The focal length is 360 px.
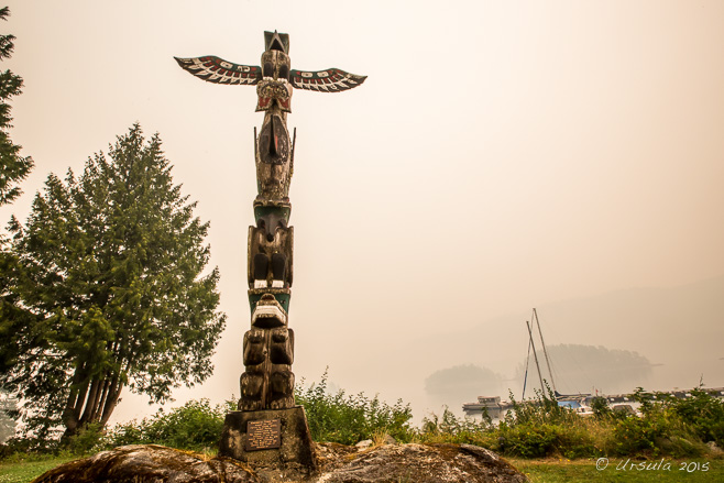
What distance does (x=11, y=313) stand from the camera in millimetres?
10047

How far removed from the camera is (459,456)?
395cm

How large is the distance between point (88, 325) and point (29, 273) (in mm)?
3189

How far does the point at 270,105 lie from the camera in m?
7.73

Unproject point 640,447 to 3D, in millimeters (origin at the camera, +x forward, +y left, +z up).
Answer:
(5926, -4553, -3358)

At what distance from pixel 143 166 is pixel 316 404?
11.9 meters

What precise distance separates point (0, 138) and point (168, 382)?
30.9 ft

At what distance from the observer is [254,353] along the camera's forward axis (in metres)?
5.16

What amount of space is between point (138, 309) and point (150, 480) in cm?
1007

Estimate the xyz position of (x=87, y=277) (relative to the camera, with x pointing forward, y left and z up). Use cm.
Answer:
(1124, 850, -112)

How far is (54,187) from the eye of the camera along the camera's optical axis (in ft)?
41.5

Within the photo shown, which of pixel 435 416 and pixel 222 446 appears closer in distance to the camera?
pixel 222 446

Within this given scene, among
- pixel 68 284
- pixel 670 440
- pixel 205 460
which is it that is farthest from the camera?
pixel 68 284

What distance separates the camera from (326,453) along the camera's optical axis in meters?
5.68

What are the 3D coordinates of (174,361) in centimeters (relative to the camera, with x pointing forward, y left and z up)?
(1170, 605, -387)

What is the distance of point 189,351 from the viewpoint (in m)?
13.9

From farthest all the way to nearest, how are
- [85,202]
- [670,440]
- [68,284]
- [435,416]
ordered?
[85,202], [68,284], [435,416], [670,440]

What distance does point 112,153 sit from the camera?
1506cm

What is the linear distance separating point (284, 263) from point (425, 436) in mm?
5082

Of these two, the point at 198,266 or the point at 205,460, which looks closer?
the point at 205,460

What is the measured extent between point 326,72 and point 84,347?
9848mm

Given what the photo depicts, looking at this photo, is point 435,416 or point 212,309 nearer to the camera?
point 435,416

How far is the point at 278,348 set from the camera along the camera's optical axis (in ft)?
17.2
